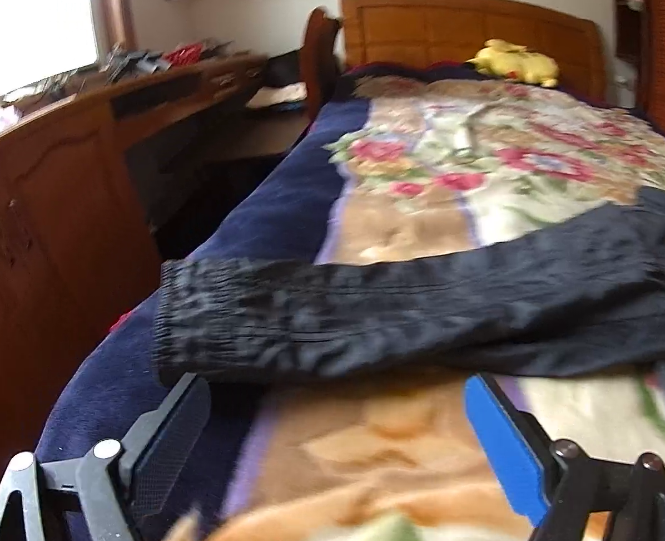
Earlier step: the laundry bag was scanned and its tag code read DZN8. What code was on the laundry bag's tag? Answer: DZN8
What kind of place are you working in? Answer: I'm in a bedroom, over a bed with a floral blanket on it.
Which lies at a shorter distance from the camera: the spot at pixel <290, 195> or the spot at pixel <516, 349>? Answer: The spot at pixel <516, 349> is closer.
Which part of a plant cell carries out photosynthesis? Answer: The chloroplast
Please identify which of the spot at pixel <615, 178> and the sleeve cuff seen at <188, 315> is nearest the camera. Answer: I'd say the sleeve cuff seen at <188, 315>.
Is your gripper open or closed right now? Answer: It's open.
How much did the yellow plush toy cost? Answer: I can't tell its price from here.
